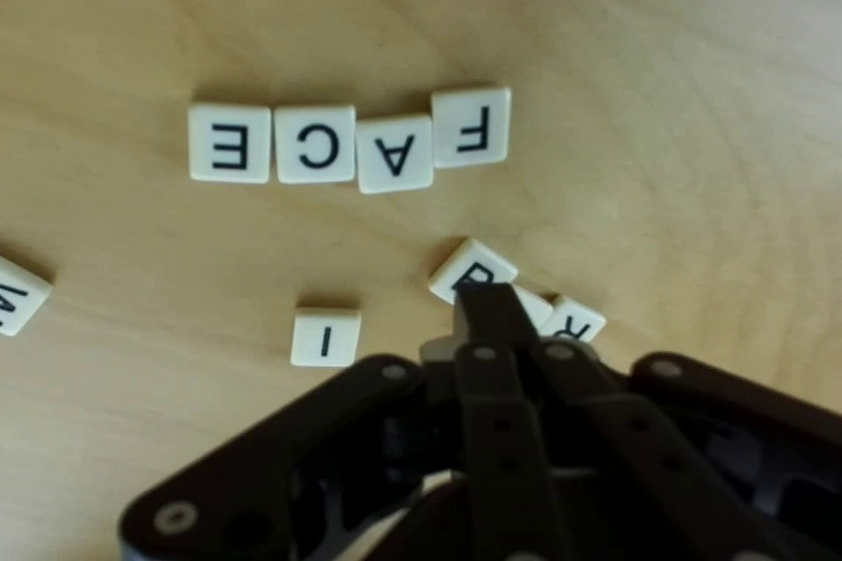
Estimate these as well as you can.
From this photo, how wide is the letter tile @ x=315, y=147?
Something like 19 mm.
